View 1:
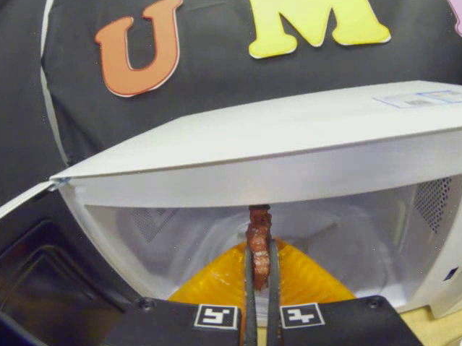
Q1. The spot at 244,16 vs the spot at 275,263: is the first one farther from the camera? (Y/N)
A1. Y

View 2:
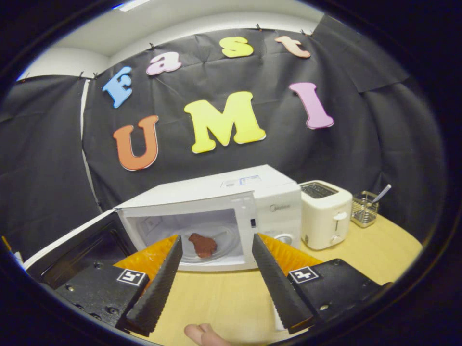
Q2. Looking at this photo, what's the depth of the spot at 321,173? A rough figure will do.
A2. Approx. 70 cm

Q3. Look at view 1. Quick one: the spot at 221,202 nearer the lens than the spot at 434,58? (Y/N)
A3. Y

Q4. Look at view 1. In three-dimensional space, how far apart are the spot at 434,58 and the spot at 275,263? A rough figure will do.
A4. Approx. 64 cm

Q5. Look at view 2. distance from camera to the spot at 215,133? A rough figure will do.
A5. Approx. 72 cm

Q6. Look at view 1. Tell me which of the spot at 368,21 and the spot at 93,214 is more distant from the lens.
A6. The spot at 368,21

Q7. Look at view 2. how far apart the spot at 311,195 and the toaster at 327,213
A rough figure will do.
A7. Approx. 10 cm

